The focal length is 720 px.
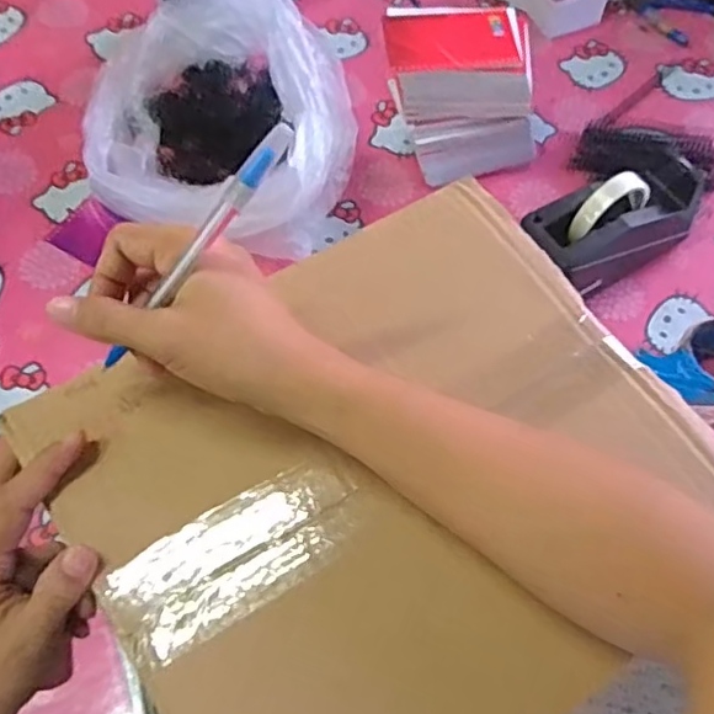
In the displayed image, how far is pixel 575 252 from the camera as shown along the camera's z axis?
700mm

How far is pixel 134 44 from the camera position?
0.913 metres

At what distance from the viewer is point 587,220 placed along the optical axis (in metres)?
0.706

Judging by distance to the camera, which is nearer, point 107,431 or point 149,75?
point 107,431

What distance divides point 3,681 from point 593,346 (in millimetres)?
338

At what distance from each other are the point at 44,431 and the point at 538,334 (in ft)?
0.855

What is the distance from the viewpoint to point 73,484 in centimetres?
36.4

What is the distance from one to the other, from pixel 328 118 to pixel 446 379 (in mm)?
469

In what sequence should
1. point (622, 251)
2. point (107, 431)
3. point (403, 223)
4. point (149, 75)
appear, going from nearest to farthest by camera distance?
point (107, 431) < point (403, 223) < point (622, 251) < point (149, 75)

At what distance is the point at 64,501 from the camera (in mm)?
361

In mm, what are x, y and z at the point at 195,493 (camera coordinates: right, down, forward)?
(-78, 70, 362)

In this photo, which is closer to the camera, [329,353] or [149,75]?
[329,353]

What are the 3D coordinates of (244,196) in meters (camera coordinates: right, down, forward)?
(-0.044, -0.064, 0.313)

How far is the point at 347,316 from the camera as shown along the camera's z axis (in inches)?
15.48

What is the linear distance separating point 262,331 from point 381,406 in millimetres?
60

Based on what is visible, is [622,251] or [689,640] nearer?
[689,640]

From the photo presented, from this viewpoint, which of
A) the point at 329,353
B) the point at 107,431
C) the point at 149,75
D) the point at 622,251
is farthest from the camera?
the point at 149,75

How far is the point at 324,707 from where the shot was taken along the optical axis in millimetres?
304

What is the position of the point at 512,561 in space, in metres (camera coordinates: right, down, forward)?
(0.068, 0.089, 0.293)

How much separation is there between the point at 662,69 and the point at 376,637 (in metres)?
0.929

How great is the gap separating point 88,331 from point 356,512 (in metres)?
0.146

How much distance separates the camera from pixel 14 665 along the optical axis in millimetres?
340

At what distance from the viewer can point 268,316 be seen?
0.321 metres
